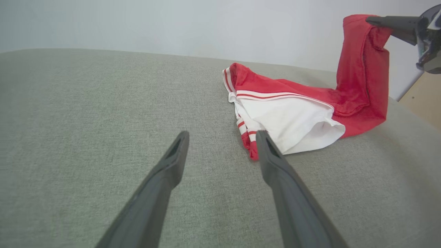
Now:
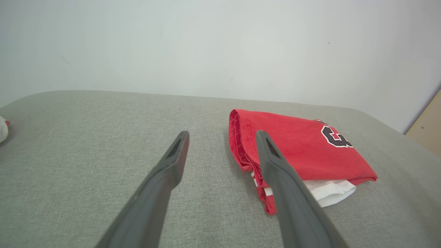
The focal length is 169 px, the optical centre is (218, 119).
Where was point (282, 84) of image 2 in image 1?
[274, 48]
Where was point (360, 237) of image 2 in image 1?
[340, 184]
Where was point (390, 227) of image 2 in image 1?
[370, 177]
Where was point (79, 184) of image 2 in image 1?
[52, 133]
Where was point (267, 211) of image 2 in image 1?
[250, 159]
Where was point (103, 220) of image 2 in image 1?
[78, 165]
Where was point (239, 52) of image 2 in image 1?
[230, 10]
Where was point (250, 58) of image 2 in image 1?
[241, 17]
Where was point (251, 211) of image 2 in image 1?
[234, 158]
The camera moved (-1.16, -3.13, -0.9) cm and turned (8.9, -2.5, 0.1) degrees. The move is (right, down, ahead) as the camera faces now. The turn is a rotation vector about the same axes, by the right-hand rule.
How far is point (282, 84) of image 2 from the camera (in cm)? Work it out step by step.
Same point in image 1: (274, 48)
Lens distortion: small
Without the rotation = (274, 48) rotated by (-8.9, 2.5, -0.1) degrees = (279, 76)
Parallax in y = 76 - 84 = -8 px, too small to triangulate
Depth by eye ≈ 67.5 cm
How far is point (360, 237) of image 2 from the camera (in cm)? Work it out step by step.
Same point in image 1: (340, 184)
Lens distortion: too large to triangulate
Depth by eye ≈ 18.5 cm
